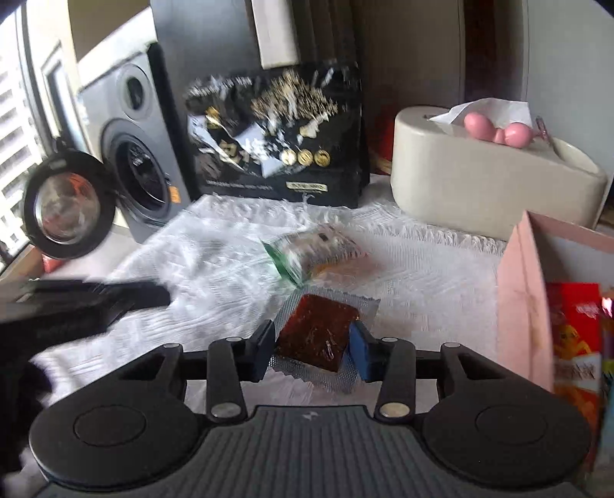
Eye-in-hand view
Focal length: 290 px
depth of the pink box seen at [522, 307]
13.4 cm.

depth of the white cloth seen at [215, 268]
25.5 cm.

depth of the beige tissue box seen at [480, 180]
20.9 cm.

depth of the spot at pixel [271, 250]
23.7 cm.

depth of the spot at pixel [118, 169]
93.3 cm.

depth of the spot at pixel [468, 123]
19.1 cm.

